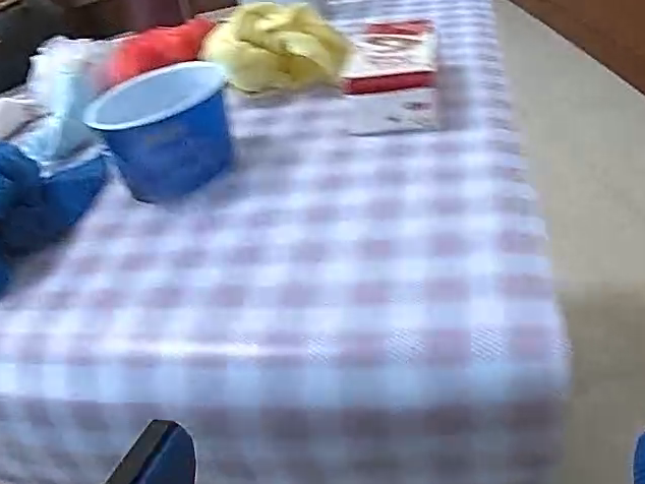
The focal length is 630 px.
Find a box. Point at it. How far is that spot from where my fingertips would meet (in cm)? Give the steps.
Where the fingertips would meet: pixel (417, 428), depth: about 12.9 cm
Box: pixel (392, 68), depth: about 33.6 cm
Forward = object depth - fingertip depth = 33.6 - 12.9 = 20.7 cm
Right of the fingertips: about -1.2 cm
Down from the fingertips: about -14.1 cm
Straight-line distance = sqrt(forward^2 + right^2 + down^2) = sqrt(20.7^2 + (-1.2)^2 + (-14.1)^2) = 25.1 cm
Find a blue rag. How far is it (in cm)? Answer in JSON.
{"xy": [12, 210], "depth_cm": 27.1}
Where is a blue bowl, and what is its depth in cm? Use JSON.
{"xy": [165, 127], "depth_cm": 28.9}
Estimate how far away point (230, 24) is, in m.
0.392
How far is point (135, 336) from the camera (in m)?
0.228
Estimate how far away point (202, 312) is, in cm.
23.7
